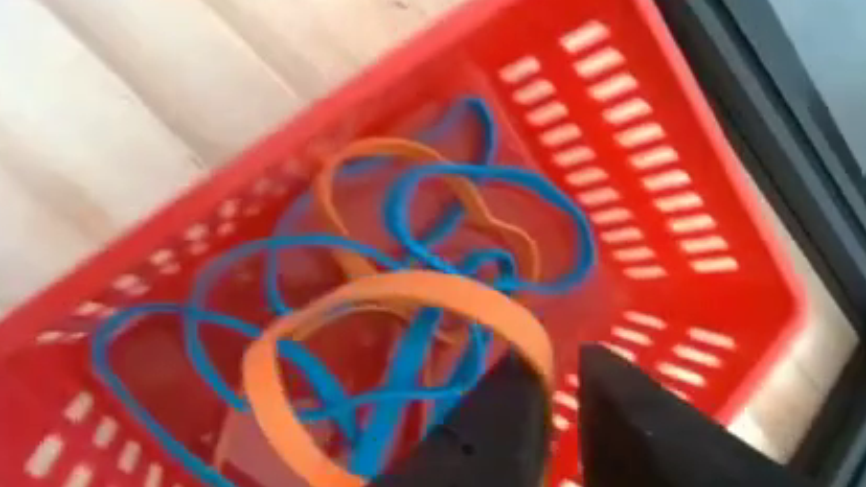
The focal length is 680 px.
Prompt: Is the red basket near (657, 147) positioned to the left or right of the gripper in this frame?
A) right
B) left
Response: A) right

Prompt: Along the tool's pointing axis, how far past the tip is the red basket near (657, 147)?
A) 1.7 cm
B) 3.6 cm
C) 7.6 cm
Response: C) 7.6 cm

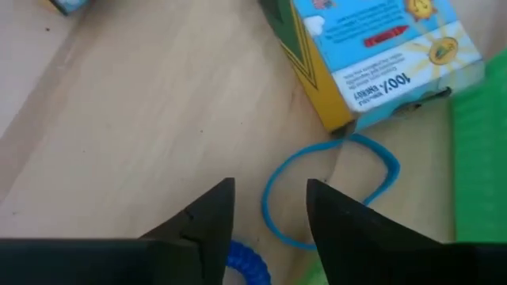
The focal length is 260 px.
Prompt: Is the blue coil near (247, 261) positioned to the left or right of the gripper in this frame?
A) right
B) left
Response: B) left

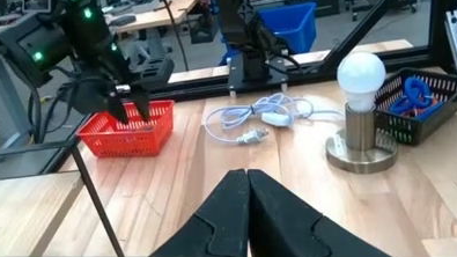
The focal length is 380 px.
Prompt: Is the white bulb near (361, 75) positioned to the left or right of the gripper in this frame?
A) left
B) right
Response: B) right

